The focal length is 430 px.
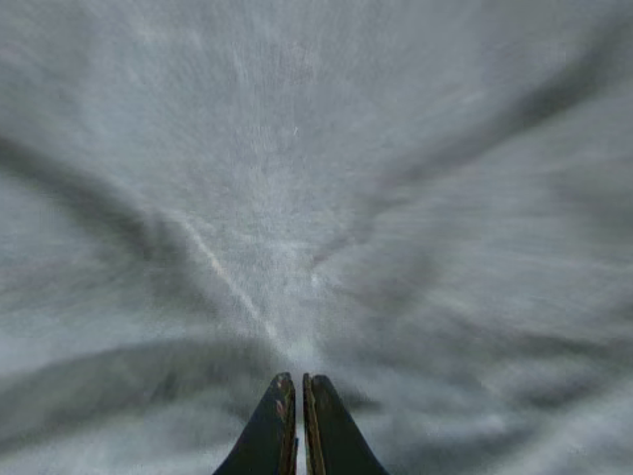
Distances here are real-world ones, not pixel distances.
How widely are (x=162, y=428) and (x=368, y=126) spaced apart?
0.109m

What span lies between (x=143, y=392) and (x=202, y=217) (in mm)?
60

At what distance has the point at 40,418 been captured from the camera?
0.428 ft

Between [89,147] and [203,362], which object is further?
[203,362]

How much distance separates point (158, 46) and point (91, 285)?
0.065 m

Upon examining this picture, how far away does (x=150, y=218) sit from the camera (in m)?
0.110

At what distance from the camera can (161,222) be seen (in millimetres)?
110

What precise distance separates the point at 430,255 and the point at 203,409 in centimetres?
8.2

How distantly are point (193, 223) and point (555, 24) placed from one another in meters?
0.097

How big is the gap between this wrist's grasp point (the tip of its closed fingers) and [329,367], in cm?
3.1

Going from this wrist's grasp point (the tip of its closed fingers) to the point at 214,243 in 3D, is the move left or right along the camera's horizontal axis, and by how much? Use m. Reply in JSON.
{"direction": "left", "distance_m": 0.025}

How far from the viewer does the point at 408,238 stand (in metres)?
0.112

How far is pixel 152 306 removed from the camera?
0.118m

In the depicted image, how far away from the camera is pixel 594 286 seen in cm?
11.8

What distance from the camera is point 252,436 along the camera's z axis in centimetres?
6.4

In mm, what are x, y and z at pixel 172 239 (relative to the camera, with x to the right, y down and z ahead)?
(-38, 1, 112)

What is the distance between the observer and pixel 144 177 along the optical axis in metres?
0.106

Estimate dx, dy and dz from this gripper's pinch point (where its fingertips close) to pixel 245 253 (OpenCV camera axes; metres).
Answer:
(-0.017, -0.030, 0.018)

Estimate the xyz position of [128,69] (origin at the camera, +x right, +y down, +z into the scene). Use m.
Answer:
(-0.044, -0.039, 0.098)

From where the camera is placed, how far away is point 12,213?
10.8 cm

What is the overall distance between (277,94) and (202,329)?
6.7 centimetres

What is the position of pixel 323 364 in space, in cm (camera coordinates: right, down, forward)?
(0.2, 3.7, 12.5)

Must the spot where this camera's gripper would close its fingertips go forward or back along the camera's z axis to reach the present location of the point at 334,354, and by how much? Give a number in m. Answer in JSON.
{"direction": "forward", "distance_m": 0.029}
